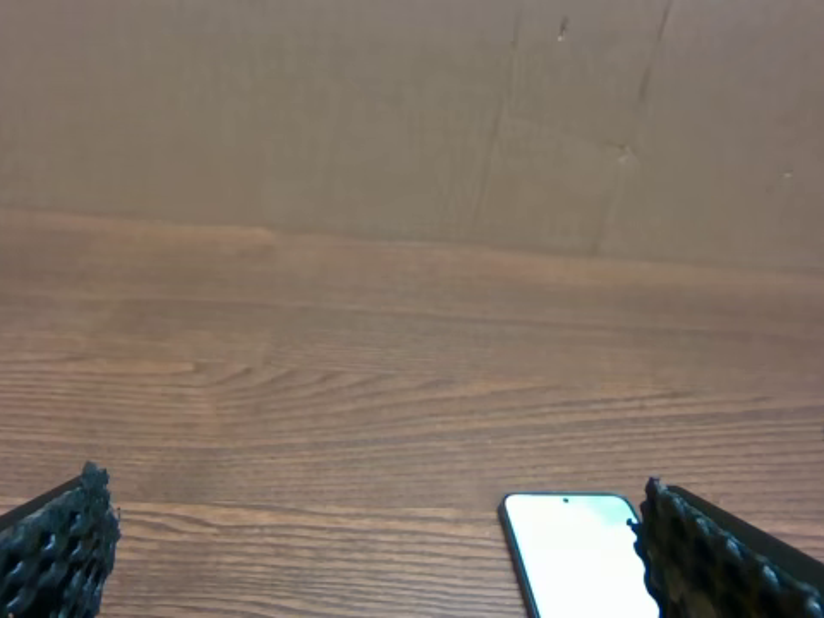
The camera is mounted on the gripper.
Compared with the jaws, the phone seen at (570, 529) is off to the right.
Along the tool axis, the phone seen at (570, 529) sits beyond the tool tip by 146 millimetres.
